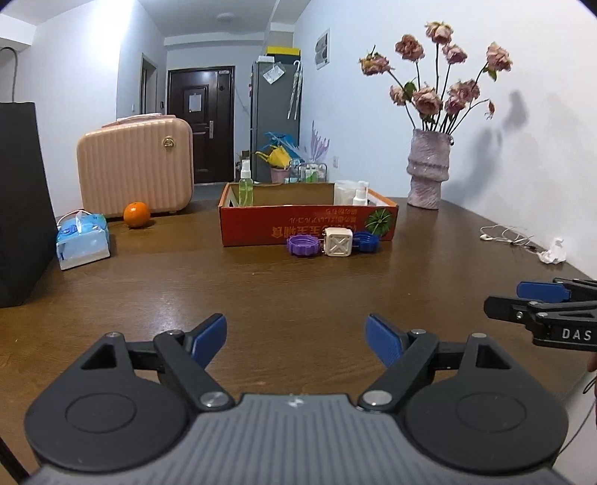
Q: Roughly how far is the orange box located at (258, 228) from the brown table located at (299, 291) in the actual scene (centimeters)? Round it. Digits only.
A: 16
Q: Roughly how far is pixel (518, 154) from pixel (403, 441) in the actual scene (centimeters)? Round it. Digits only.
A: 89
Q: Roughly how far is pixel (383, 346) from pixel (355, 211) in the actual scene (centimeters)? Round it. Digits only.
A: 39
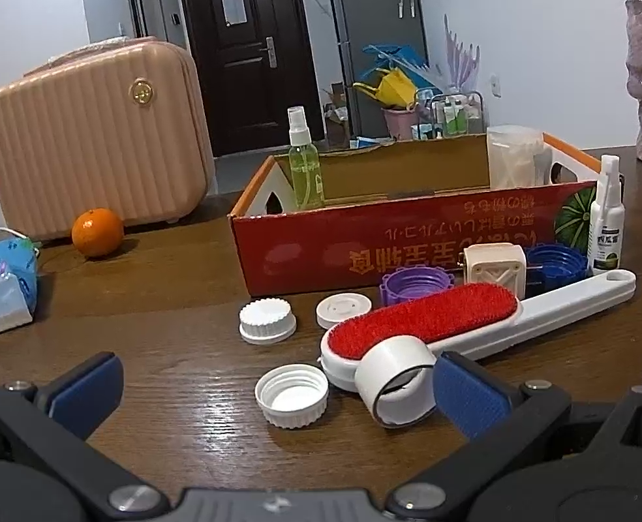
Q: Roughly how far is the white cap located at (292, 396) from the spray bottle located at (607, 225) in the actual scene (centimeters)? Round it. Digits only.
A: 26
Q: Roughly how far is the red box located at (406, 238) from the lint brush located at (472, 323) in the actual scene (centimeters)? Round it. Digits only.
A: 11
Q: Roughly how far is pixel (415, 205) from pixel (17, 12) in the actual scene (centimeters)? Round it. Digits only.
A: 303
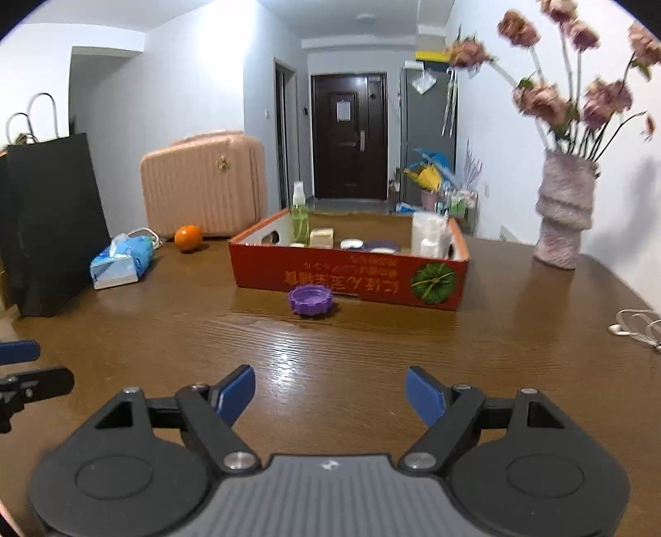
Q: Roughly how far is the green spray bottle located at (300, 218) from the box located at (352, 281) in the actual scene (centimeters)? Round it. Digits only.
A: 22
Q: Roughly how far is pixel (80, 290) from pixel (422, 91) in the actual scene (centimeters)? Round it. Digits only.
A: 311
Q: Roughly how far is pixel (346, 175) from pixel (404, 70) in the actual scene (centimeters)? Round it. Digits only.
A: 234
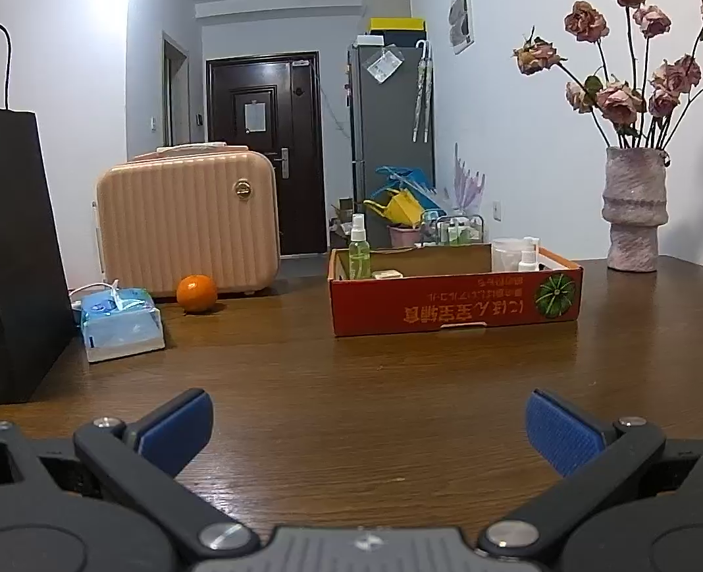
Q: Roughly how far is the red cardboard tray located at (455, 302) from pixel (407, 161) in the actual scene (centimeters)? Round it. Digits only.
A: 288
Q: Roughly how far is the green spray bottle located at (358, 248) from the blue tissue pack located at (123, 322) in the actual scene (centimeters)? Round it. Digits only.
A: 37
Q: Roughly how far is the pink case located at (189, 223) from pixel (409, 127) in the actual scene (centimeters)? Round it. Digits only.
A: 278
